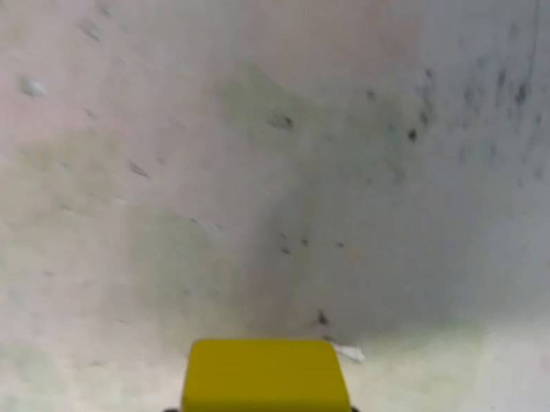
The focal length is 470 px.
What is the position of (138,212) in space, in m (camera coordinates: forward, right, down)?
(0.118, -0.034, 0.001)

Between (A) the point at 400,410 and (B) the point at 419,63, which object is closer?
(B) the point at 419,63

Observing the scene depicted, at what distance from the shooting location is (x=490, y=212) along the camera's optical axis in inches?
4.77

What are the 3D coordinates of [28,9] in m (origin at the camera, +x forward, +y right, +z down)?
(0.106, -0.059, -0.044)

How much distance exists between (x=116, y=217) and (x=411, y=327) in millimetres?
80

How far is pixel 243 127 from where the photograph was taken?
4.50 inches

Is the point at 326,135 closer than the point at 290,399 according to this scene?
No

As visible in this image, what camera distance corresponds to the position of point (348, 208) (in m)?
0.120

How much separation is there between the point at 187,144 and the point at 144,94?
15mm

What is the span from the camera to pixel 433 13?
11.0 centimetres

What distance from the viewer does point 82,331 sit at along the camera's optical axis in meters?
0.125

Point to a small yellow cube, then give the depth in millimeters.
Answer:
(262, 378), 89 millimeters

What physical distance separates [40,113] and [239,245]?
5.8 cm

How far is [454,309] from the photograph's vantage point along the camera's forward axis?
0.127 metres

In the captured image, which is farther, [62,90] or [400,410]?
[400,410]

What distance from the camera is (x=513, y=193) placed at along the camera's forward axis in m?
0.120

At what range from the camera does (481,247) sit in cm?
12.3

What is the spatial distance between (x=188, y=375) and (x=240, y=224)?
41mm
